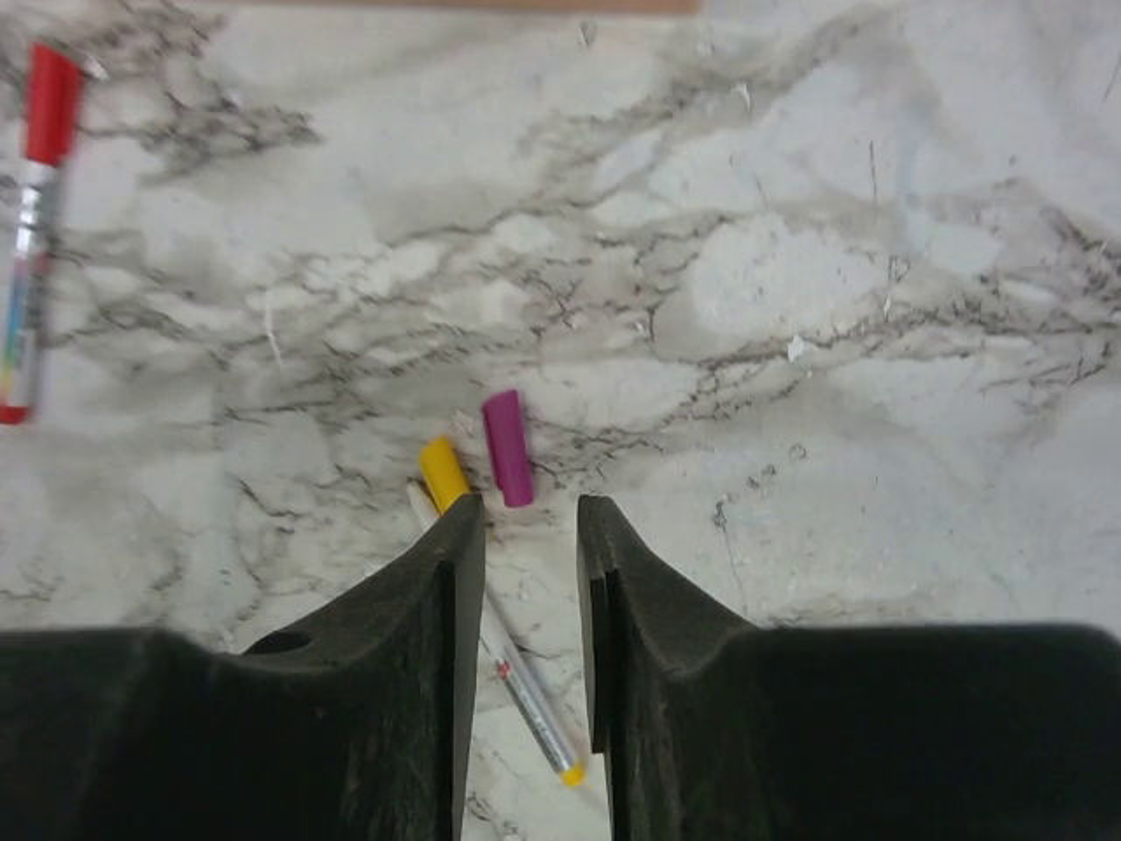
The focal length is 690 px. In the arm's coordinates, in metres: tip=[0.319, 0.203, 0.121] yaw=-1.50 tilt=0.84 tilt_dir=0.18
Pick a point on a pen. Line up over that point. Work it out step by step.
Pen: at (56, 77)
Going straight down, the gripper lands at: (575, 461)
Offset right in the picture ≈ -0.188 m
Offset up in the picture ≈ 0.142 m
Picture right, in the arm's axes = (cos(yaw), sin(yaw)) = (cos(-1.50), sin(-1.50)) = (0.071, -0.997)
Picture up, in the arm's axes = (-sin(yaw), cos(yaw)) = (0.997, 0.071)
Move = offset right × picture right + offset up × picture up = -0.188 × (0.071, -0.997) + 0.142 × (0.997, 0.071) = (0.128, 0.198) m
Goal = tip + move = (0.319, 0.203) + (0.128, 0.198) = (0.447, 0.401) m
Length of the move = √(0.128² + 0.198²) = 0.236 m
Lined up to begin with (within 0.02 m)? 0.236 ≥ 0.02, so no
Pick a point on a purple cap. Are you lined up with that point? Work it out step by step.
Purple cap: at (503, 424)
Going straight down, the gripper lands at: (575, 461)
Offset right in the picture ≈ -0.024 m
Offset up in the picture ≈ 0.014 m
Picture right, in the arm's axes = (cos(yaw), sin(yaw)) = (cos(-1.50), sin(-1.50)) = (0.071, -0.997)
Picture up, in the arm's axes = (-sin(yaw), cos(yaw)) = (0.997, 0.071)
Move = offset right × picture right + offset up × picture up = -0.024 × (0.071, -0.997) + 0.014 × (0.997, 0.071) = (0.012, 0.025) m
Goal = tip + move = (0.319, 0.203) + (0.012, 0.025) = (0.331, 0.228) m
Length of the move = √(0.012² + 0.025²) = 0.028 m
Lined up (within 0.02 m)? 0.028 ≥ 0.02, so no
